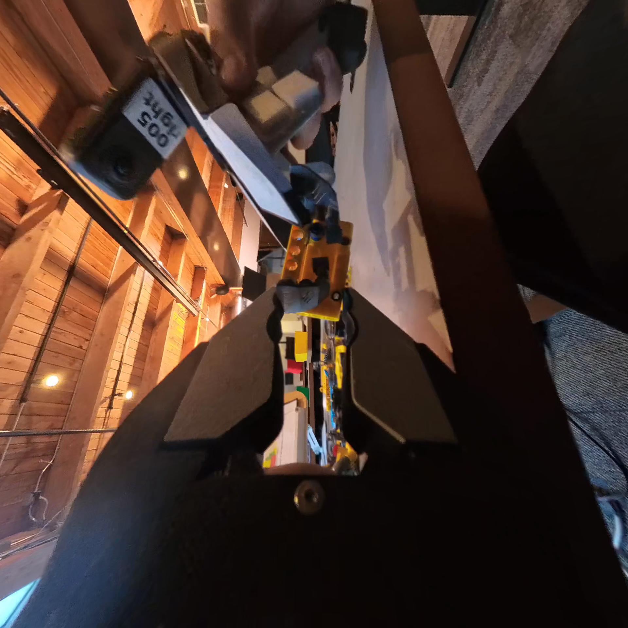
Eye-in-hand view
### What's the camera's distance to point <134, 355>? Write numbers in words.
Four thousand two hundred ninety-five millimetres

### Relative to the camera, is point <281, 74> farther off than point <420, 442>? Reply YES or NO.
YES

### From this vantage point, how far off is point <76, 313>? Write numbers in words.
Three thousand two hundred twenty millimetres

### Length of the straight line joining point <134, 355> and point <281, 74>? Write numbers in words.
Five thousand one hundred twenty millimetres

